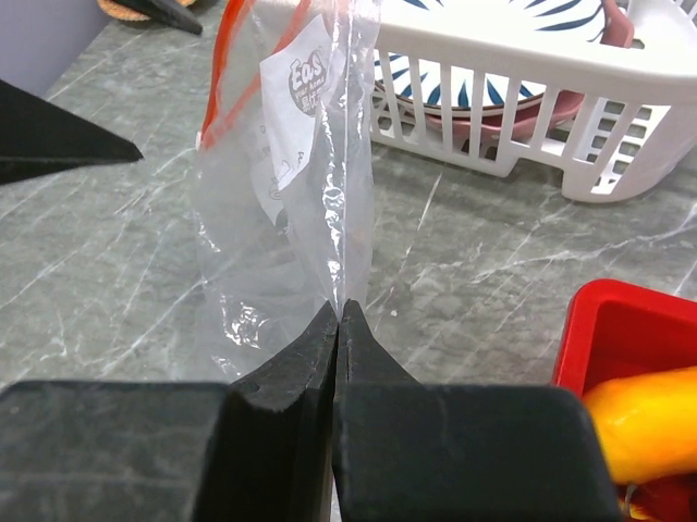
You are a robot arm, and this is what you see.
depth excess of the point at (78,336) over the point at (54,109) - 16.3 cm.
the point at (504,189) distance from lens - 37.0 cm.
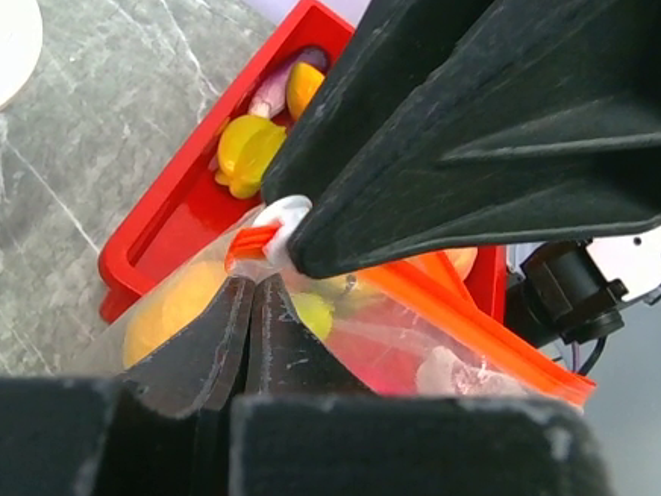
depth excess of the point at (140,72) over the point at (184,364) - 44.9 cm.
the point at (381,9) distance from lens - 12.2 cm.
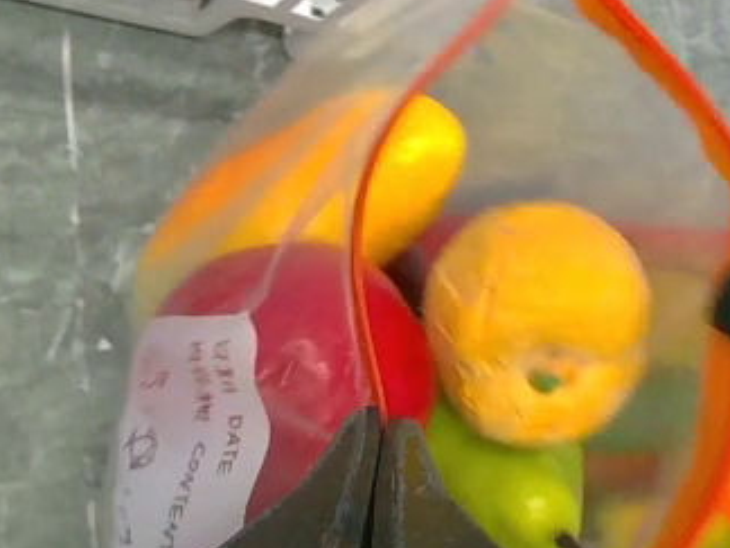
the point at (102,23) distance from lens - 40.9 cm.
